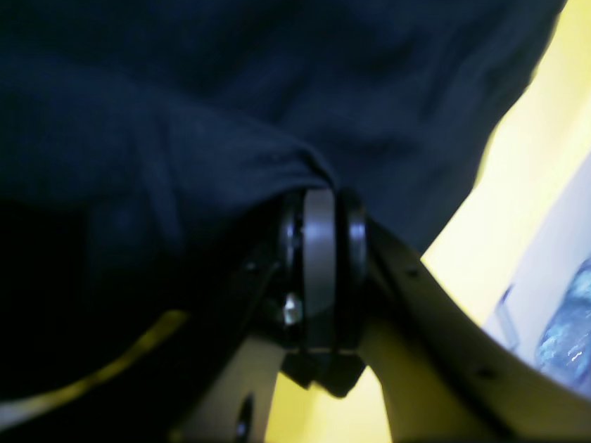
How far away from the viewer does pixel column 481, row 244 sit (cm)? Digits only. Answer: 34.9
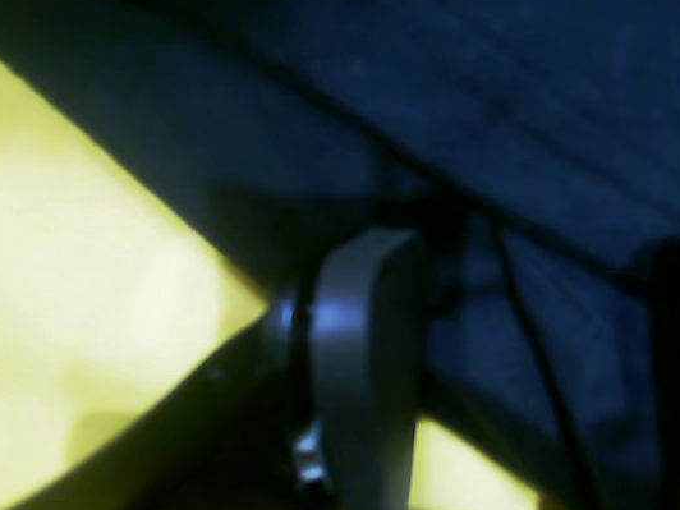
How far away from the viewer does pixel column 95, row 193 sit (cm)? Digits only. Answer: 11.4
